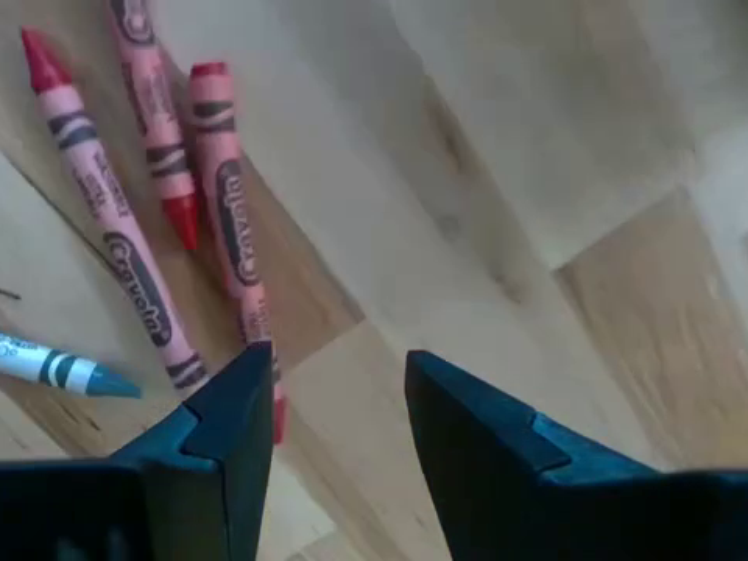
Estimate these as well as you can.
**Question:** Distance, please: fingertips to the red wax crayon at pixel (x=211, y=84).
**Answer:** 6.8 cm

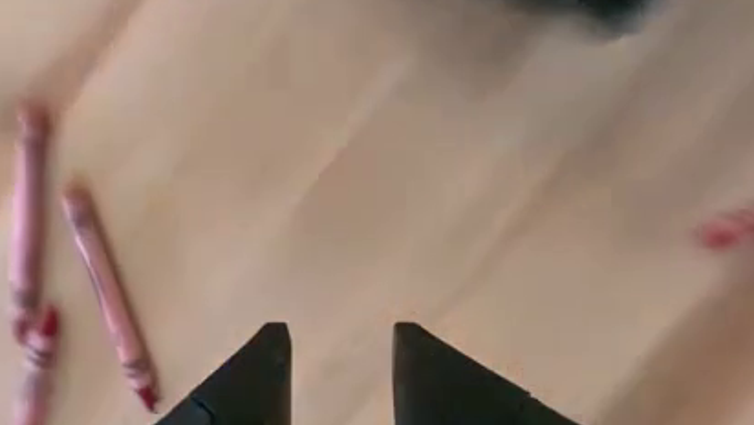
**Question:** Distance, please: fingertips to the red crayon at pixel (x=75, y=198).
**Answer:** 15.3 cm

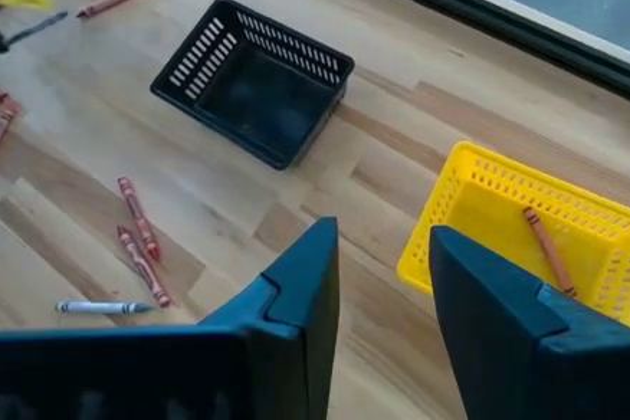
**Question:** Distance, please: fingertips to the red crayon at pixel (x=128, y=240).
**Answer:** 39.3 cm

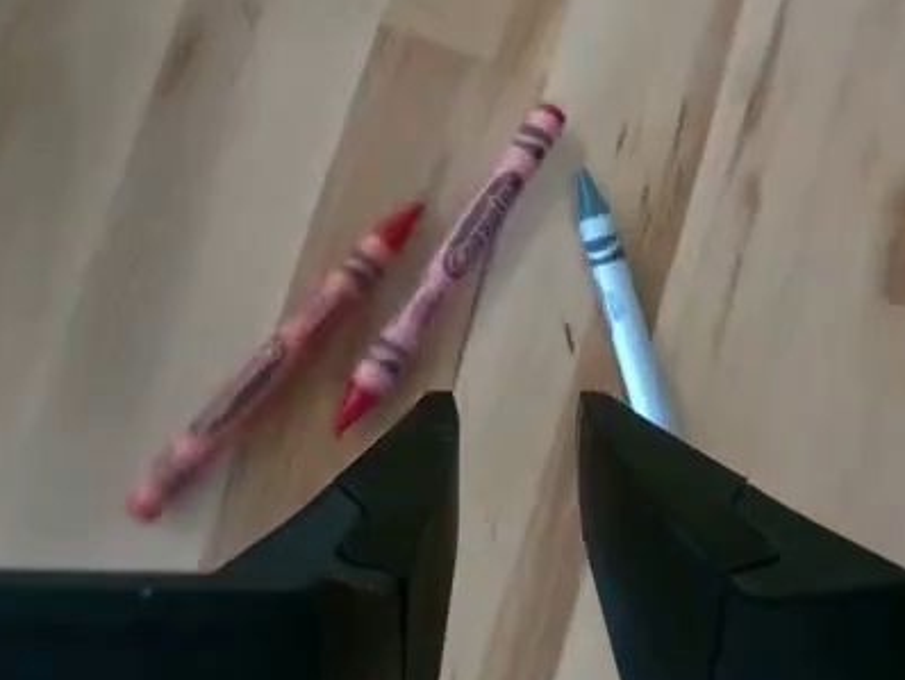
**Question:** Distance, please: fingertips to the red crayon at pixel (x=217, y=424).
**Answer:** 8.5 cm

